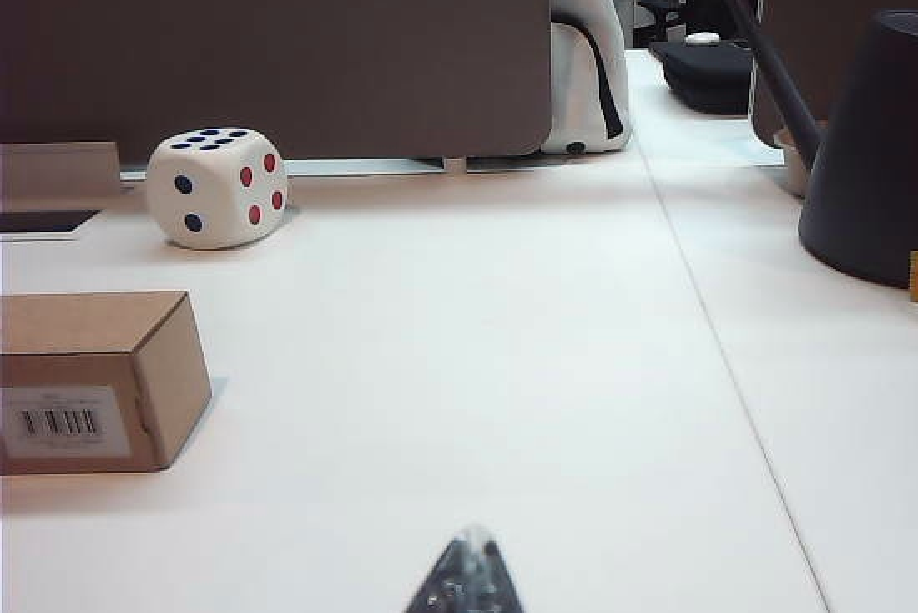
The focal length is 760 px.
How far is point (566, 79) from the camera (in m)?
0.78
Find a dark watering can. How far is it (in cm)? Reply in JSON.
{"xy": [910, 164], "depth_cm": 50.5}
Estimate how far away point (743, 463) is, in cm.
36.5
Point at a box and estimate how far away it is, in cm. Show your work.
Location: (105, 391)
Opposite edges: (101, 294), (106, 470)
Apparent size = √((106 − 101)² + (470 − 294)²) = 176 px
Real size ≈ 8.8 cm
Depth = focal length × real size ÷ apparent size = 760 × 8.8 ÷ 176 = 38.0 cm
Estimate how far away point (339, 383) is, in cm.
43.6
